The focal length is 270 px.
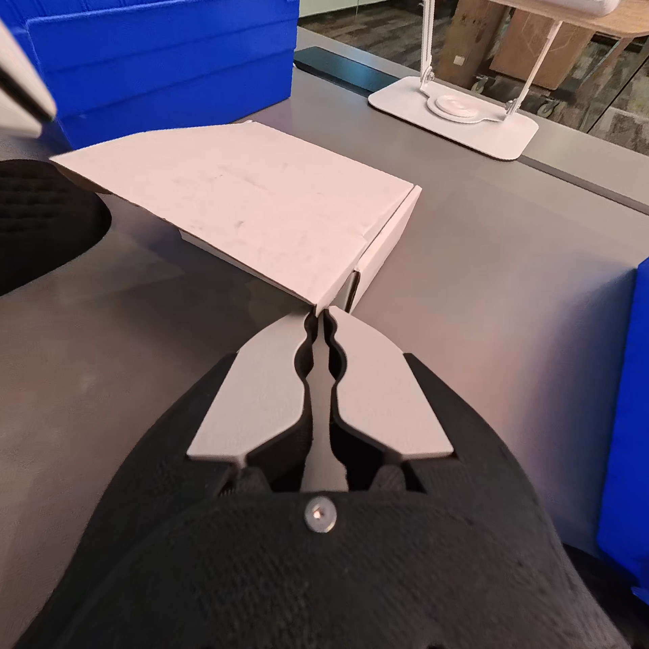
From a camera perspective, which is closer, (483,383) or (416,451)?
(416,451)

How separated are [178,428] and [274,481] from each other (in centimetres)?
9.0

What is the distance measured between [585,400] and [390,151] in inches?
12.32

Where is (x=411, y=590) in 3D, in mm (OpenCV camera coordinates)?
(13, 40, 41)

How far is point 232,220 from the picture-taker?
126mm

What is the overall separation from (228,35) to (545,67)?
2994 millimetres

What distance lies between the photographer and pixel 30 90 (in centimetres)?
9.8

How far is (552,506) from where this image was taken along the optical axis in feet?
0.49

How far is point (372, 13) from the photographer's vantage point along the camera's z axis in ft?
12.28

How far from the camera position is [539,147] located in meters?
0.38

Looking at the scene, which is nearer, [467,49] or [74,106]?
[74,106]

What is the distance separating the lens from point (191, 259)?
21.4 centimetres

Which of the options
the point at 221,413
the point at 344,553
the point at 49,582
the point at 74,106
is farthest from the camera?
the point at 74,106

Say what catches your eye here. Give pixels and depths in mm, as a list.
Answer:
- mailer box (245, 210): 133 mm

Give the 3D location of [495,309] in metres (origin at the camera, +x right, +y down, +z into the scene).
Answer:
(0.136, -0.012, 0.217)

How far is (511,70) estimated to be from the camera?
84.52 inches

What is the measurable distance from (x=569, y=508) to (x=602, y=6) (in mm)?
384

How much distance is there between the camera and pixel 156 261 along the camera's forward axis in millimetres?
209
